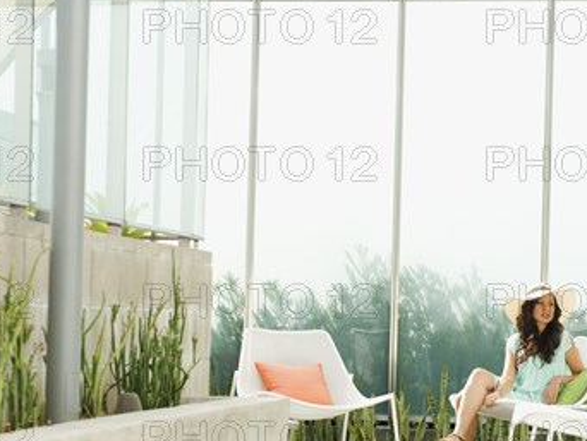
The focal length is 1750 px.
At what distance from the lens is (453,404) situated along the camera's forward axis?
29.7ft

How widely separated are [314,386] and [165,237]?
9.09 feet

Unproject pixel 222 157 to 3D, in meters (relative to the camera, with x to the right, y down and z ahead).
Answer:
(-0.43, -0.39, 10.68)

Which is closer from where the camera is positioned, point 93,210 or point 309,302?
point 93,210

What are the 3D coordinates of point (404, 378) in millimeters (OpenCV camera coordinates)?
(658, 939, 10361)

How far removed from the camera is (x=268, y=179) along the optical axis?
10563 mm

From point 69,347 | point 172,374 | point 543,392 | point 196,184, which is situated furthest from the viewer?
point 543,392

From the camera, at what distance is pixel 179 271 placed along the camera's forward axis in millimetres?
6537

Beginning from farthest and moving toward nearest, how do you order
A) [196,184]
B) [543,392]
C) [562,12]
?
[562,12] → [543,392] → [196,184]

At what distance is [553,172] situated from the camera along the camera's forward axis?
10251 millimetres

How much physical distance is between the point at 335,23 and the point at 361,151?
0.80m

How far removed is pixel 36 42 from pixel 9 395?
115cm

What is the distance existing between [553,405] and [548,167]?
2.30m

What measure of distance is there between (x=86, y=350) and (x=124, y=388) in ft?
0.52

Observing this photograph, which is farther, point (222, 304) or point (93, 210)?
point (222, 304)

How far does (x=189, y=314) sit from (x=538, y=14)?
4.42m

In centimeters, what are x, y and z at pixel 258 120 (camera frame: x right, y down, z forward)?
(-21, -60, 1062)

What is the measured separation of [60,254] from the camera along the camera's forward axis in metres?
4.61

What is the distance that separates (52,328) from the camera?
4.57 metres

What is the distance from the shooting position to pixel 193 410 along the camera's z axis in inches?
194

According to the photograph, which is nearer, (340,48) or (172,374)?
(172,374)

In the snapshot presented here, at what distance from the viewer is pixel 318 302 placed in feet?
34.3

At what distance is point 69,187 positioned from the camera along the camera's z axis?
182 inches
